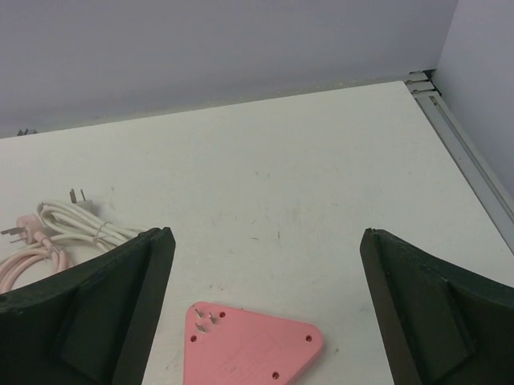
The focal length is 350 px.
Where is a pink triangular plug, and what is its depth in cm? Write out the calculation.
Position in the image: (250, 348)
Opposite edges: (184, 343), (322, 347)
Apparent size = sqrt((322 - 184)^2 + (347 - 343)^2) = 138 px
True size ≈ 12.9 cm
Distance = focal length * true size / apparent size = 350 * 12.9 / 138 = 32.7 cm
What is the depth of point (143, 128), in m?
0.585
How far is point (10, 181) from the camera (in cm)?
52.9
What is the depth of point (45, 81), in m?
0.575
